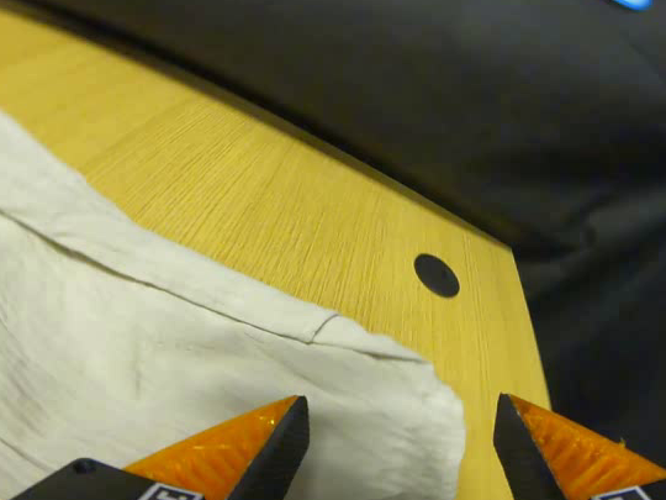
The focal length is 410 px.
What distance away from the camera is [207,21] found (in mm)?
369

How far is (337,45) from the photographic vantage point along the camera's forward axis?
379 mm

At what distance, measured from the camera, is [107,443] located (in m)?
0.13

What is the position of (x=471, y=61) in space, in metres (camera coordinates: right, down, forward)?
(0.143, -0.236, 0.366)

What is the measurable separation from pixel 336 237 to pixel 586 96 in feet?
1.16

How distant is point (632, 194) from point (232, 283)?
21.10 inches

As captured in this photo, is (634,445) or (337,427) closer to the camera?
(337,427)

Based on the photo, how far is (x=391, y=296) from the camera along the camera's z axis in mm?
326

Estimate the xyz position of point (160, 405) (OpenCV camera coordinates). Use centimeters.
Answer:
(-8.6, 8.3, 16.5)

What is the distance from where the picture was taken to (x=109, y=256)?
20.4 cm

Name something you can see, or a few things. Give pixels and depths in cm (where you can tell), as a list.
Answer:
- desk (254,195): 33.1 cm
- trousers (82,356)
- booth wall (600,158): 41.8 cm

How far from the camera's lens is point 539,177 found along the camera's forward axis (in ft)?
1.49

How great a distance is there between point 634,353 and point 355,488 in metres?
0.52

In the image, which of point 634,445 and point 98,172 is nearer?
point 98,172

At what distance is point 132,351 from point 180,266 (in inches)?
2.66

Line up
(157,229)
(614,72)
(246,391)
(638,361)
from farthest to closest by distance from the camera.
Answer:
(638,361) → (614,72) → (157,229) → (246,391)

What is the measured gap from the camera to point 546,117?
39.5 cm

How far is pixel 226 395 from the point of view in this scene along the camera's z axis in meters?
0.18
